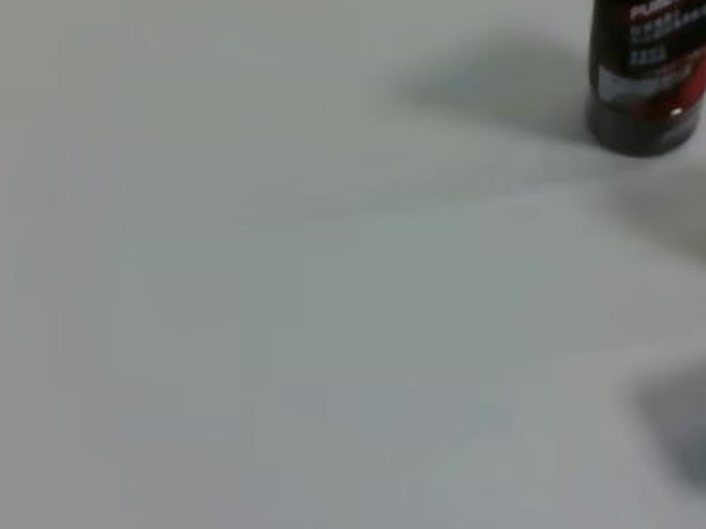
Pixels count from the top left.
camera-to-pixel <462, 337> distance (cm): 43
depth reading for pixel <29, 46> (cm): 54
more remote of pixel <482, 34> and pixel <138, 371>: pixel <482, 34>
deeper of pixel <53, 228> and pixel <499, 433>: pixel <53, 228>
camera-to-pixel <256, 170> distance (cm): 48
